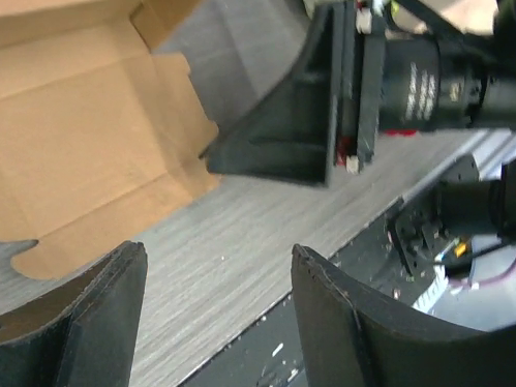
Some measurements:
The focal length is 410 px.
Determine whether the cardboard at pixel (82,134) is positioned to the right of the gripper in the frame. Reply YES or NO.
NO

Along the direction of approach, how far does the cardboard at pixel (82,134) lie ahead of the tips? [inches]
Still 4.4 in.

